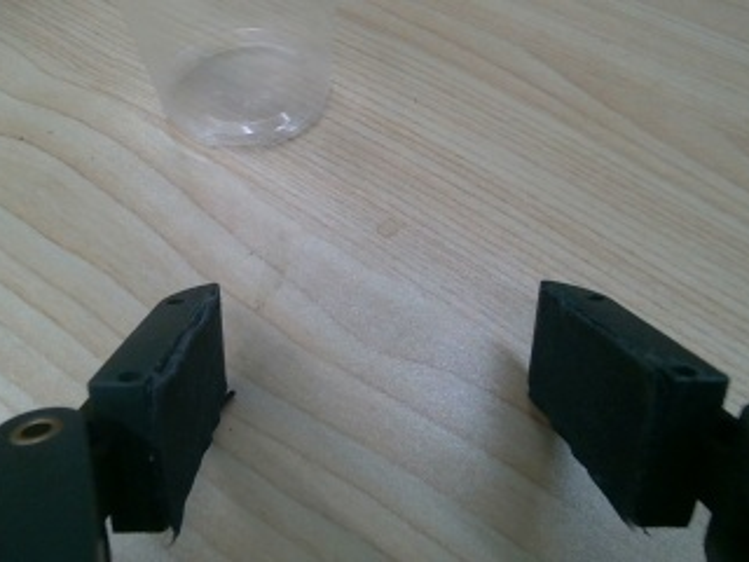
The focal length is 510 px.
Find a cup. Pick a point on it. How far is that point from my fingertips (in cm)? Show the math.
Where the fingertips would meet: at (373, 320), depth: about 11.2 cm
Cup: at (237, 52), depth: about 12.3 cm
Ahead = object depth - fingertip depth = 12.3 - 11.2 = 1.1 cm
Right of the fingertips: about -3.2 cm
Down from the fingertips: about -6.4 cm
Straight-line distance = sqrt(ahead^2 + right^2 + down^2) = sqrt(1.1^2 + (-3.2)^2 + (-6.4)^2) = 7.2 cm
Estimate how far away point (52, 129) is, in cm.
14.6
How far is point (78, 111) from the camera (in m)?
0.150
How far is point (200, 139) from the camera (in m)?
0.144
